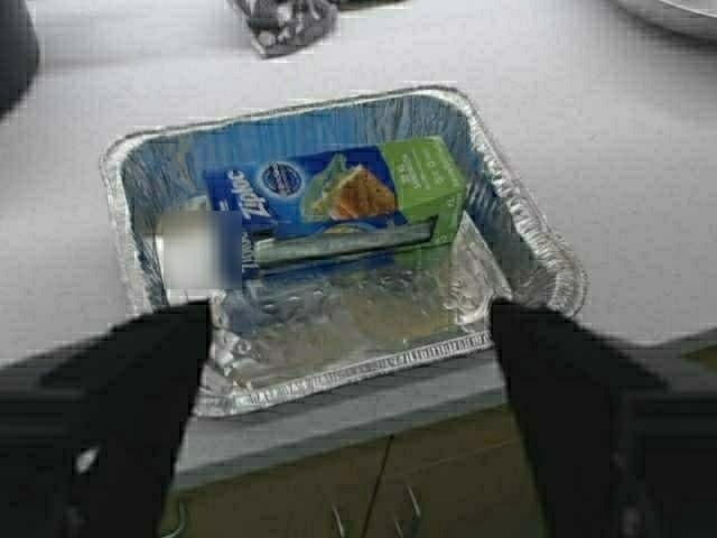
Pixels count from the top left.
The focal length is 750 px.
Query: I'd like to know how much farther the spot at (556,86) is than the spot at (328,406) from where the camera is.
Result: 21.9 cm
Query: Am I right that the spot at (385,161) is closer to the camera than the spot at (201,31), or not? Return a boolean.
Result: True
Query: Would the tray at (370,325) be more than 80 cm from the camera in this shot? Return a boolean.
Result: False
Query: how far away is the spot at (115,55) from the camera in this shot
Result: 69.2 cm
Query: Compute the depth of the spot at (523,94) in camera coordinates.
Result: 68.8 cm
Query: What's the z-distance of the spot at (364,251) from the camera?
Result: 54.0 cm
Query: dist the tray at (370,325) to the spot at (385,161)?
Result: 11.9 cm
